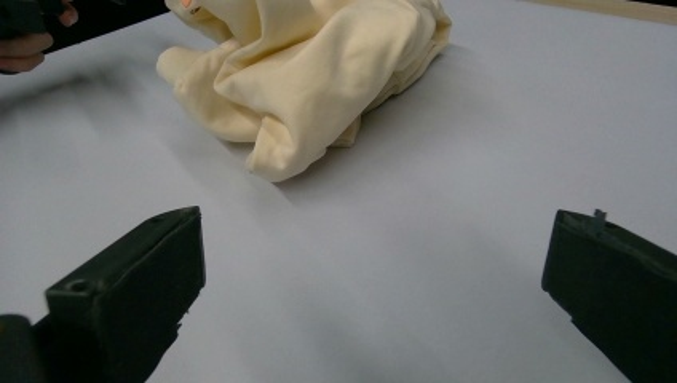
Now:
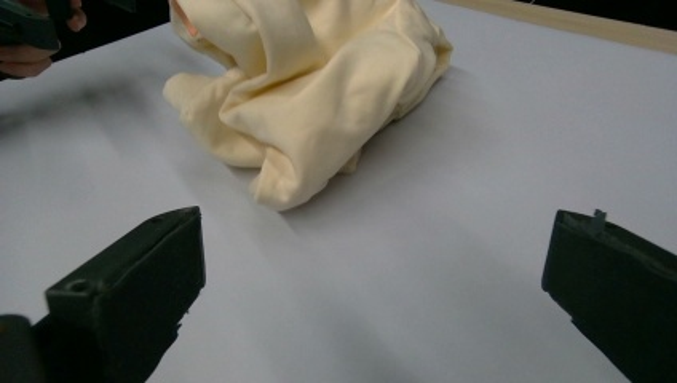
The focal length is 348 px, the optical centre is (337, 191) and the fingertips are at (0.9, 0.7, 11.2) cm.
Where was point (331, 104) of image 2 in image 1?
[328, 67]
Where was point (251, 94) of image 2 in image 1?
[246, 63]
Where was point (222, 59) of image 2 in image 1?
[215, 33]
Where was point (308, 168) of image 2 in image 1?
[306, 132]
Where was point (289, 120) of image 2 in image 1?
[286, 83]
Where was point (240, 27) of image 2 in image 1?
out of view
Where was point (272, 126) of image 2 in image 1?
[267, 92]
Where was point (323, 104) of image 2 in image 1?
[320, 67]
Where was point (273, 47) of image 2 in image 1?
[268, 7]
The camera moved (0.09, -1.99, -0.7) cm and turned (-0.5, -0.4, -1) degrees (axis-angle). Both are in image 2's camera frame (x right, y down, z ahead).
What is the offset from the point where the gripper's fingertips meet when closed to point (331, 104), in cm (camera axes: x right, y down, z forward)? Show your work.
Match in image 1: (328, 67)
Lens distortion: small
With the camera's turn undone = (328, 67) rotated by (0.5, 0.4, 1) degrees = (333, 63)
Parallax in y = 63 − 104 = -41 px
Pixels from centre = 63 − 191 = -128 px
Depth = (focal length × move down − pixels from centre × move ahead) ÷ parallax = (348 × (-1.99) − (-128) × (-0.7)) ÷ (-41) = (-692.52 − 89.6) ÷ (-41) = -782.12 ÷ (-41) = 19.1 cm
Right of the camera = (x − centre x) × depth ÷ focal length = (331 − 337) × 19.1 ÷ 348 = -0.3 cm
Down from the camera = (y − centre y) × depth ÷ focal length = (104 − 191) × 19.1 ÷ 348 = -4.8 cm
From the fingertips = (right, down, depth) − fingertips = (-0.3, -4.8, 19.1) − (0.9, 0.7, 11.2) = (-1.2, -5.5, 7.9) cm
Would the fingertips close on that exact spot? no
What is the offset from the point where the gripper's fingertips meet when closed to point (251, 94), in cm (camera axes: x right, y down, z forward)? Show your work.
Match in image 1: (246, 63)
Lens distortion: small
With the camera's turn undone = (246, 63) rotated by (0.5, 0.4, 1) degrees = (251, 58)
Parallax in y = 58 − 94 = -36 px
Pixels from centre = 58 − 191 = -133 px
Depth = (focal length × move down − pixels from centre × move ahead) ÷ parallax = (348 × (-1.99) − (-133) × (-0.7)) ÷ (-36) = (-692.52 − 93.1) ÷ (-36) = -785.62 ÷ (-36) = 21.8 cm
Right of the camera = (x − centre x) × depth ÷ focal length = (251 − 337) × 21.8 ÷ 348 = -5.4 cm
Down from the camera = (y − centre y) × depth ÷ focal length = (94 − 191) × 21.8 ÷ 348 = -6.1 cm
From the fingertips = (right, down, depth) − fingertips = (-5.4, -6.1, 21.8) − (0.9, 0.7, 11.2) = (-6.3, -6.8, 10.6) cm
Would the fingertips close on that exact spot? no
